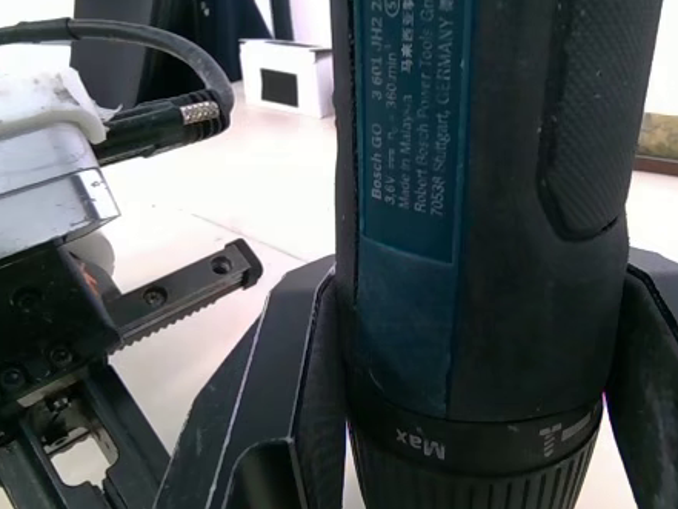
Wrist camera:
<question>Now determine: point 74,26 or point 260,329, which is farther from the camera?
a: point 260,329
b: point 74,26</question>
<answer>b</answer>
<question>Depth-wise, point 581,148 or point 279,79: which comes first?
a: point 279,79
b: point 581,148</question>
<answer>b</answer>
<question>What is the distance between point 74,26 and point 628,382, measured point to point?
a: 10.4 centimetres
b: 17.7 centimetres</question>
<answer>b</answer>
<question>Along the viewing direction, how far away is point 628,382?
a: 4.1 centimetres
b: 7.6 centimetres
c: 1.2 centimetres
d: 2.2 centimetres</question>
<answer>b</answer>
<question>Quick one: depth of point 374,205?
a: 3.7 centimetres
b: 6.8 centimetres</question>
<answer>b</answer>
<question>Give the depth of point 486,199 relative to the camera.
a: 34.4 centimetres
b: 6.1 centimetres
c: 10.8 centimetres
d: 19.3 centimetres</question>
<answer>b</answer>
